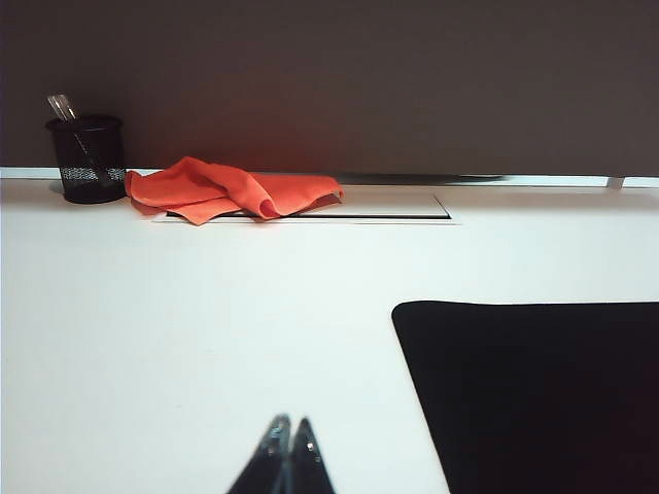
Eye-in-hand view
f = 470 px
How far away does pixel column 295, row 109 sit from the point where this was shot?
65.9 cm
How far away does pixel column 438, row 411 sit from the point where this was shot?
31.7 cm
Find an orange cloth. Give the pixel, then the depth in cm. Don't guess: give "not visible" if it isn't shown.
column 232, row 190, 62.3 cm
